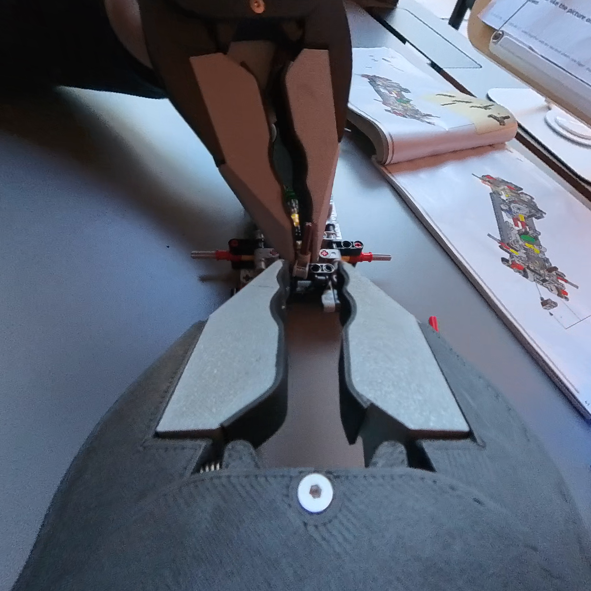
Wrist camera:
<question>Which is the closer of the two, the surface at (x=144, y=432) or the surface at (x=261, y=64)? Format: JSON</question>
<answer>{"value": "surface at (x=144, y=432)"}</answer>
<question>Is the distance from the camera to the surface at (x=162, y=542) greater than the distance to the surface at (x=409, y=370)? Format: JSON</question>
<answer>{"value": false}</answer>
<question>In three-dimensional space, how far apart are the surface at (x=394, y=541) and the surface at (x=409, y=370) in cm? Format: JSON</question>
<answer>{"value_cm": 4.0}</answer>
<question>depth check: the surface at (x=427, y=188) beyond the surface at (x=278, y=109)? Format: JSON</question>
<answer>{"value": true}</answer>
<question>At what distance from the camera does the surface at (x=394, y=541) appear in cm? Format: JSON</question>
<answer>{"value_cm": 4.4}</answer>
